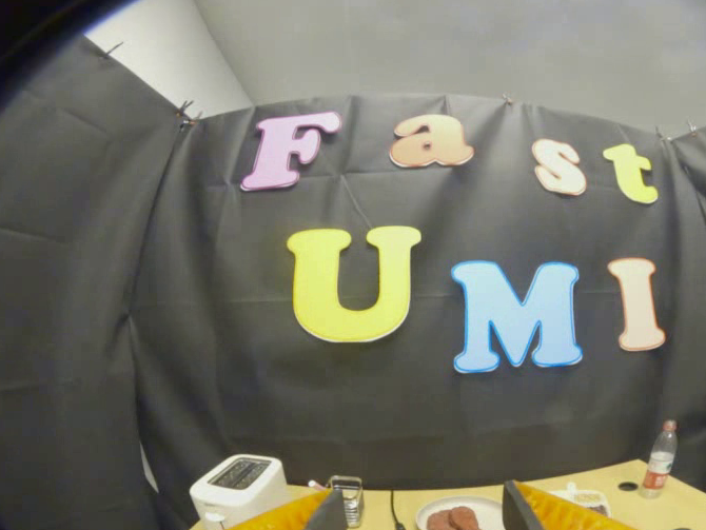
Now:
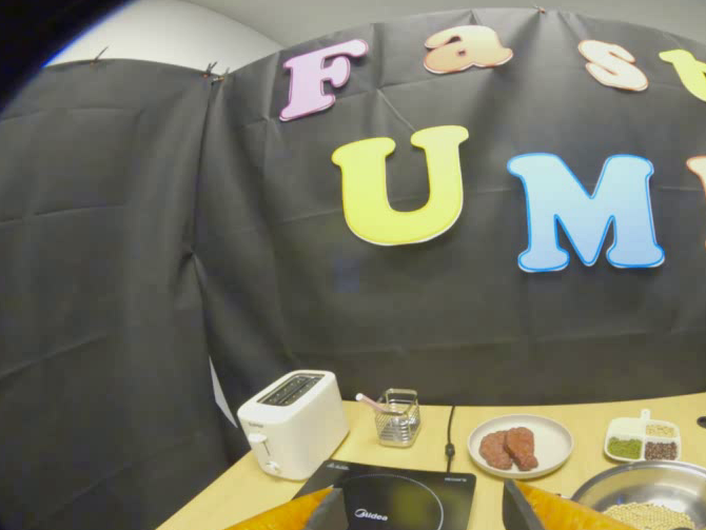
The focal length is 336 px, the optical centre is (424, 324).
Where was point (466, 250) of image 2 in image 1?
[407, 349]
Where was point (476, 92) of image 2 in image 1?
[433, 191]
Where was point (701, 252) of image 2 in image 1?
[614, 347]
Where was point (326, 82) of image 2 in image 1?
[293, 156]
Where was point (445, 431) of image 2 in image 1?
[389, 512]
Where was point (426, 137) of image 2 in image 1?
[381, 236]
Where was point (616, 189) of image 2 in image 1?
[545, 296]
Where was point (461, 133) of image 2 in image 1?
[414, 235]
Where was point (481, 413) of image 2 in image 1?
[420, 496]
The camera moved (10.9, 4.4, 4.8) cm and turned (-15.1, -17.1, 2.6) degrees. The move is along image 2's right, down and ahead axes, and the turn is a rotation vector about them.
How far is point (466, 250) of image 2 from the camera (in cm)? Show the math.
In image 1: (407, 349)
Lens distortion: too large to triangulate
Depth ≈ 78.3 cm
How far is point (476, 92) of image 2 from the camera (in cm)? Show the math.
In image 1: (433, 191)
Lens distortion: too large to triangulate
Depth ≈ 67.0 cm
